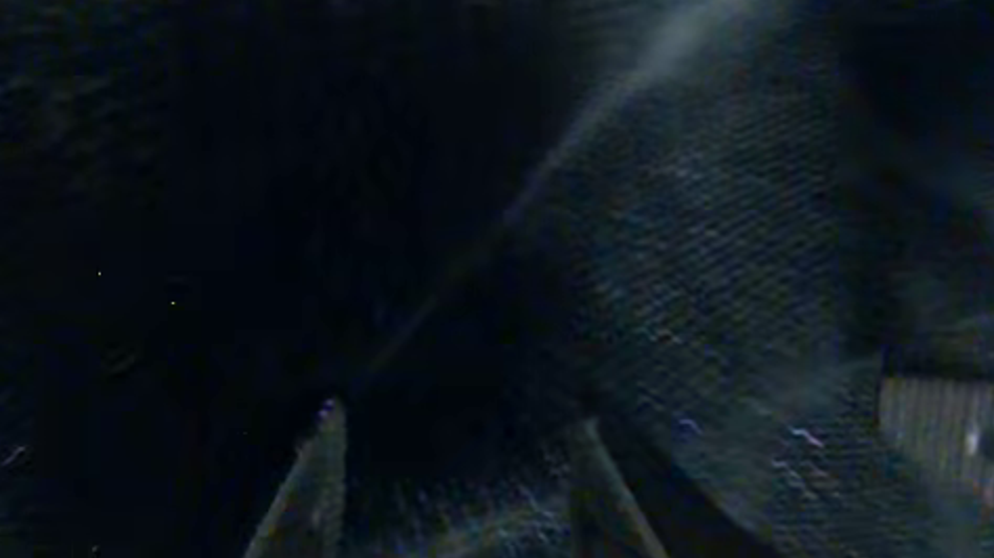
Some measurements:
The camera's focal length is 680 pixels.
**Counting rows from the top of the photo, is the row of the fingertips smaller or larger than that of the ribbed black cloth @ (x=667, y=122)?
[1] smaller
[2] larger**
[2] larger

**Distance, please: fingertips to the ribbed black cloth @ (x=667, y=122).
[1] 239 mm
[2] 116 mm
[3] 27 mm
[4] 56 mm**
[2] 116 mm

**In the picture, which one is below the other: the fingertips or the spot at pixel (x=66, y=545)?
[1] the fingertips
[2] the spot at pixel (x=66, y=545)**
[2] the spot at pixel (x=66, y=545)

